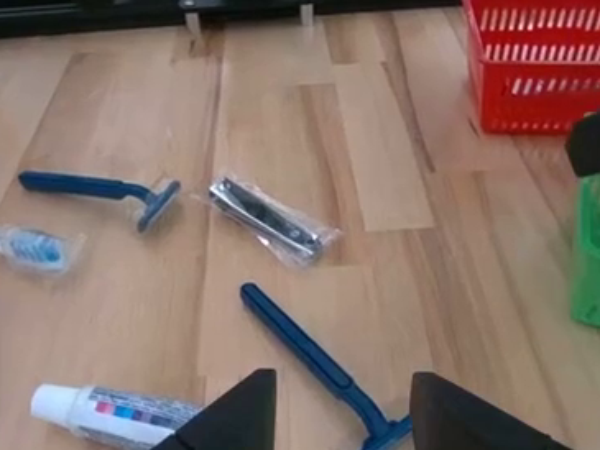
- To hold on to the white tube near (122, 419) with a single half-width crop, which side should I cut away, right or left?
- right
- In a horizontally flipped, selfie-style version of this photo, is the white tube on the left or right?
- right
